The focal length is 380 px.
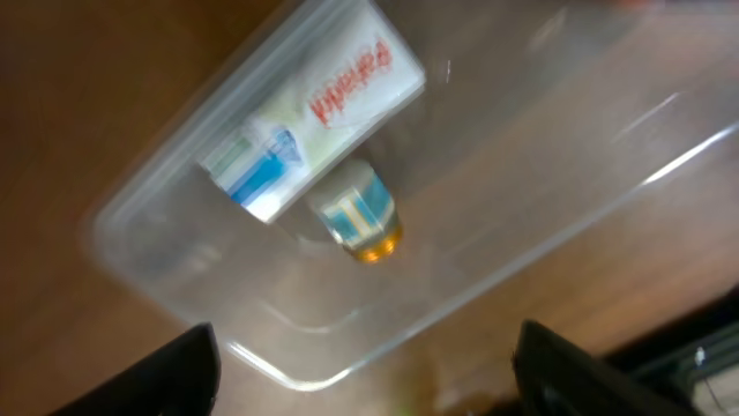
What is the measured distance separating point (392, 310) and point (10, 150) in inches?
10.53

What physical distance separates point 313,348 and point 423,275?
112 millimetres

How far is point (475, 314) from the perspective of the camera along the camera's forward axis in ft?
1.00

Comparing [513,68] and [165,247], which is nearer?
[513,68]

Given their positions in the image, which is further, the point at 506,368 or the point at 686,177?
the point at 506,368

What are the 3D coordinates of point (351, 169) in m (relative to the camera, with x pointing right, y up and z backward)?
(-0.012, 0.024, -0.227)

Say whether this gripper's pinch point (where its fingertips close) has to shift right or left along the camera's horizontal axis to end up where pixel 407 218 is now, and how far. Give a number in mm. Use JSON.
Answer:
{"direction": "right", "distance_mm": 25}

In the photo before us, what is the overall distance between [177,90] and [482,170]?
7.46 inches

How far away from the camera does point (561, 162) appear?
0.804 feet

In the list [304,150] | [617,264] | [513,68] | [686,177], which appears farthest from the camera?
[617,264]

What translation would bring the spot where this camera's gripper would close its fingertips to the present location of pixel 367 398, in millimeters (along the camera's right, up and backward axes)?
(-3, -140, -249)

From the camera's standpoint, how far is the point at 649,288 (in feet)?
0.99

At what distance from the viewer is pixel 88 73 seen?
203mm

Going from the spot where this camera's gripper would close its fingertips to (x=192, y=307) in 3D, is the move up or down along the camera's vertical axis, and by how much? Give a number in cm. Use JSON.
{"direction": "down", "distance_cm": 4.1}

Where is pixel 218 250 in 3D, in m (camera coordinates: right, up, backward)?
(-0.106, -0.029, -0.260)

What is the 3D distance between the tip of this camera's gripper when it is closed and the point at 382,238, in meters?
0.12

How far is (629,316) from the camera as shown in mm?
316

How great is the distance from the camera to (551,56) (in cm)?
21.3

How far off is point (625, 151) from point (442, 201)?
0.12 meters

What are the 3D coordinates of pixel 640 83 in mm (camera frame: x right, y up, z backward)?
(162, 75, -224)

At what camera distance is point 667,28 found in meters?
0.21

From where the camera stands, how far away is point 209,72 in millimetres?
207

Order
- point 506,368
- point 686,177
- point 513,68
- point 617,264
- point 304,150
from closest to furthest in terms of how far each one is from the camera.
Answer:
1. point 304,150
2. point 513,68
3. point 686,177
4. point 617,264
5. point 506,368

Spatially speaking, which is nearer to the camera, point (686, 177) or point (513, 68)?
point (513, 68)

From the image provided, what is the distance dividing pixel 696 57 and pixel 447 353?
0.882 ft

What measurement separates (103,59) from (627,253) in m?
0.37

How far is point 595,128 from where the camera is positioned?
23.5cm
